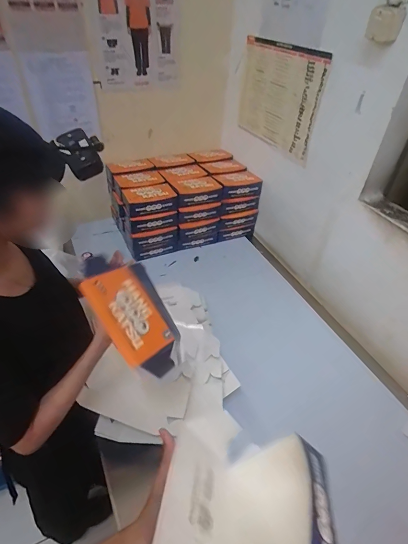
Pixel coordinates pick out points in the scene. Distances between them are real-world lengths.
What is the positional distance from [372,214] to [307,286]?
1.358 ft

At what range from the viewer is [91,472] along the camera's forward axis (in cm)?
95.0

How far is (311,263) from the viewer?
4.124ft

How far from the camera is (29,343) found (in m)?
0.717

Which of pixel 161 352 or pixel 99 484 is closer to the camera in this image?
pixel 161 352

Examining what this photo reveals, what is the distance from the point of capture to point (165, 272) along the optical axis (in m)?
1.323

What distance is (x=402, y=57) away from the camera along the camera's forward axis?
0.775 m

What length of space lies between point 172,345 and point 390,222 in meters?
0.660

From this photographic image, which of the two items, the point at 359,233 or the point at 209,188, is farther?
the point at 209,188

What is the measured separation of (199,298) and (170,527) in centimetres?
77.8

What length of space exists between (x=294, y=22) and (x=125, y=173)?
76.6 centimetres

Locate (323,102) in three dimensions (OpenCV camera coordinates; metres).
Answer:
(0.351, -0.501, 1.003)

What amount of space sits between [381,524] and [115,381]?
0.771 m

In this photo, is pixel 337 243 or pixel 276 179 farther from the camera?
pixel 276 179

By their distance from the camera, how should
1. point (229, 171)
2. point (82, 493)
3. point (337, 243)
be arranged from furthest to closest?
point (229, 171) → point (337, 243) → point (82, 493)

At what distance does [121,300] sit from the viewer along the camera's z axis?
0.620 meters

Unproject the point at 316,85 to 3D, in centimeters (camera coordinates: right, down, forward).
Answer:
(33.7, -55.6, 101.4)

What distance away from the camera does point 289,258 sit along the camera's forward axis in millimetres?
1361

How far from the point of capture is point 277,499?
434 mm

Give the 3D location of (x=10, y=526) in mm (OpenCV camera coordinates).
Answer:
(-801, 1053, 1405)

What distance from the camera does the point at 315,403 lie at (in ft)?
3.367

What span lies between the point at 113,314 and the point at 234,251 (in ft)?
2.853

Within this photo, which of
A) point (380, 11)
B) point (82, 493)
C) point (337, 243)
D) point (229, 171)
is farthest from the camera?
point (229, 171)
